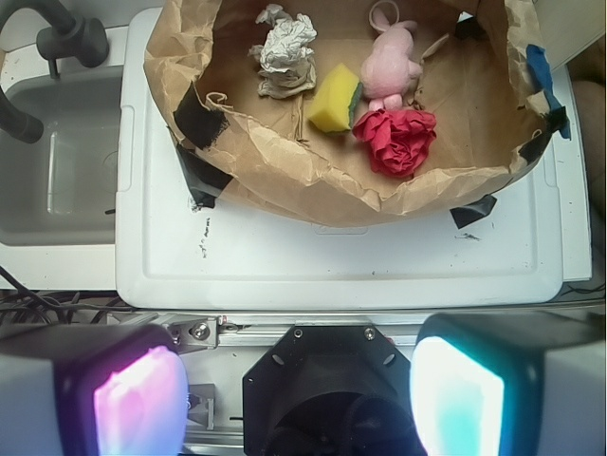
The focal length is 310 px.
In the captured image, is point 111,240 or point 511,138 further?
point 111,240

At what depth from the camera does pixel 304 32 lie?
0.229 metres

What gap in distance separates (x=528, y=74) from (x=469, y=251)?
0.484 ft

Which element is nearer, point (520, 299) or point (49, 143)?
point (520, 299)

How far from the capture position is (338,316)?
0.268 metres

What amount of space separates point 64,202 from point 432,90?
382 millimetres

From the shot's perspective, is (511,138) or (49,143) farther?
(49,143)

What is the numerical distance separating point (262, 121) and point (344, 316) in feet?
0.618

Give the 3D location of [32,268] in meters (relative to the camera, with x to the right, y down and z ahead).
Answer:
(-0.253, 0.035, 0.292)

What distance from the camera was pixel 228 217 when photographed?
27.9cm

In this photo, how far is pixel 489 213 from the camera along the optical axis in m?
0.270

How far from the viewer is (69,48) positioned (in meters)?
0.280

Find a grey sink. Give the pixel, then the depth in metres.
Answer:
[58, 161], 0.322 metres

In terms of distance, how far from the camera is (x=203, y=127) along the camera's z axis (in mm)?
172

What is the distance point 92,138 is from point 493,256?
41.1cm

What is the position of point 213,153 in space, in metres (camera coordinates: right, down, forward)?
(-0.042, -0.045, 0.176)

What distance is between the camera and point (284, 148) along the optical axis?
0.170m

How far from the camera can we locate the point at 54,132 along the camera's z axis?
0.325 m
